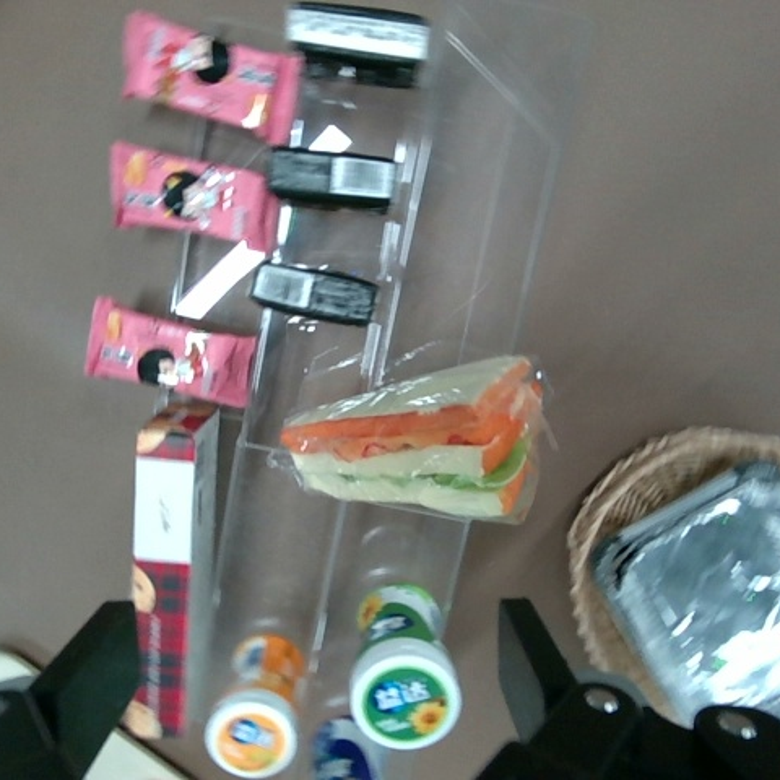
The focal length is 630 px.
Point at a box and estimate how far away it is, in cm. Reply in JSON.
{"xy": [177, 446], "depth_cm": 41.9}
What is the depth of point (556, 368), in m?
0.52
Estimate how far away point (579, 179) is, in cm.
48.9
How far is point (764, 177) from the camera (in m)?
0.48
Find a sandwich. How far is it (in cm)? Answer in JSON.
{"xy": [441, 442], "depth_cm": 28.8}
